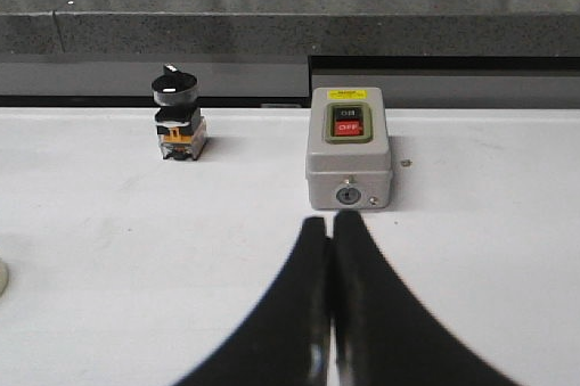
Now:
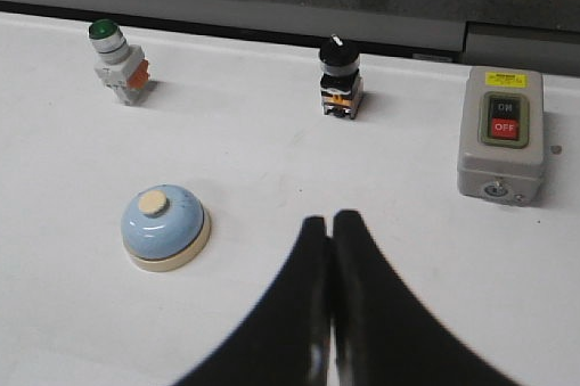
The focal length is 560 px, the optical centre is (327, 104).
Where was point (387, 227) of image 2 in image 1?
[233, 250]
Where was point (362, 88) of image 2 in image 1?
[207, 133]
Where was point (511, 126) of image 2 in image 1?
[354, 126]
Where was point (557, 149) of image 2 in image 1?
[406, 162]
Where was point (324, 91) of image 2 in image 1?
[159, 127]
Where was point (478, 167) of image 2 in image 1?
[325, 168]
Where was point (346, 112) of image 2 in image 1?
[188, 152]
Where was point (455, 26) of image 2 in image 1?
[299, 70]
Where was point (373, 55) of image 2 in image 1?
[218, 108]
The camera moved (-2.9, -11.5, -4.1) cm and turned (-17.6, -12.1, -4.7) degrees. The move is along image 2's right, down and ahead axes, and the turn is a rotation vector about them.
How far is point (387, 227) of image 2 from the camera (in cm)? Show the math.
Same point in image 1: (233, 250)
Lens distortion: small
Corrected for the turn = (233, 250) rotated by (17.6, 12.1, 4.7) degrees = (350, 71)
Disparity in y = 71 - 227 = -156 px
Pixels from centre = 71 - 104 = -33 px
Depth = (focal length · move down - pixels from centre · move ahead) / disparity = (560 · (-11.5) - (-33) · (-4.1)) / (-156) = (-6440 - 135.3) / (-156) = -6575.3 / (-156) = 42.1 cm
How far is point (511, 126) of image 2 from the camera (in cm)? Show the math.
Same point in image 1: (354, 126)
Lens distortion: small
Corrected for the turn = (354, 126) rotated by (17.6, 12.1, 4.7) degrees = (485, -45)
Disparity in y = -45 - 126 = -171 px
Pixels from centre = -45 - 104 = -149 px
Depth = (focal length · move down - pixels from centre · move ahead) / disparity = (560 · (-11.5) - (-149) · (-4.1)) / (-171) = (-6440 - 610.9) / (-171) = -7050.9 / (-171) = 41.2 cm
